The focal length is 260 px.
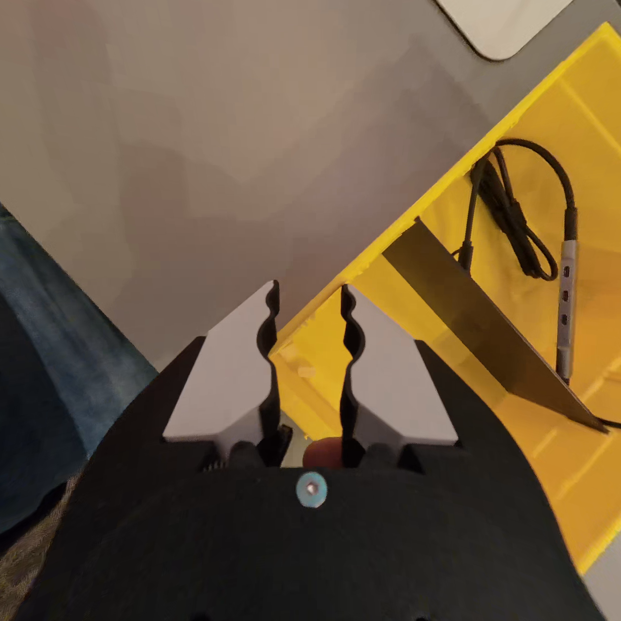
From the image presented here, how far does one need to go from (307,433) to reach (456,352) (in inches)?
6.38

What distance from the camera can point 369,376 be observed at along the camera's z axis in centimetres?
7.9

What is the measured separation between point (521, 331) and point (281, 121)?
298 mm

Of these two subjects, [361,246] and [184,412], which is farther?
[361,246]

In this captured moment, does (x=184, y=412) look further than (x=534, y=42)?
No

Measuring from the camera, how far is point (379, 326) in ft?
0.33

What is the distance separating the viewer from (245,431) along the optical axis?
0.219 feet

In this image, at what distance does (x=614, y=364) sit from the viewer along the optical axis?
20.2 centimetres

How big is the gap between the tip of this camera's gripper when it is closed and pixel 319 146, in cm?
15.8

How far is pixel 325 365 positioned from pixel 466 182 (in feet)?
0.71

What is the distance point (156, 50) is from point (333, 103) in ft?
0.51

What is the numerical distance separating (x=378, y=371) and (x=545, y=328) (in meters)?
0.27

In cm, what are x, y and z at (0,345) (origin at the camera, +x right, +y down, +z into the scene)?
(-26.7, 3.0, 22.4)

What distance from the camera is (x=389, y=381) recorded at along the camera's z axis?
0.08 meters

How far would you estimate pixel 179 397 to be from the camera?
72 mm

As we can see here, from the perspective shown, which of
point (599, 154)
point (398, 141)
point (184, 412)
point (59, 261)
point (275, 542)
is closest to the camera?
point (275, 542)

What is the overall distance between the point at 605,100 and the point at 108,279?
37.6cm

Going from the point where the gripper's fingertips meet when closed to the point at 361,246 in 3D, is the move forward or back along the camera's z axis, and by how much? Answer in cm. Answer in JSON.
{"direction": "forward", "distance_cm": 8.8}

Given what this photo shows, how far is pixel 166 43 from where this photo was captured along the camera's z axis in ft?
0.73

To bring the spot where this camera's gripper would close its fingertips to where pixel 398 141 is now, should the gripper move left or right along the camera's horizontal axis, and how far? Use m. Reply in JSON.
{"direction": "right", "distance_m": 0.082}

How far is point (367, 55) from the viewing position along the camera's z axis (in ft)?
0.79

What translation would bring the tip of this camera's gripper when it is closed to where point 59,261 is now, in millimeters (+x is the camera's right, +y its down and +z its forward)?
(-207, -26, 62)

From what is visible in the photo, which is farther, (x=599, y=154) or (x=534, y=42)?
(x=534, y=42)

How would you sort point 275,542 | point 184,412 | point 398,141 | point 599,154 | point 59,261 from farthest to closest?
point 398,141 → point 59,261 → point 599,154 → point 184,412 → point 275,542

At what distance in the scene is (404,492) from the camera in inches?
1.94

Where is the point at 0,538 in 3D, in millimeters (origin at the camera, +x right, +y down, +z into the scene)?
(-355, 260, 298)

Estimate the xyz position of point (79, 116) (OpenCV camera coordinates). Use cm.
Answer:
(-19.1, -16.0, 21.6)
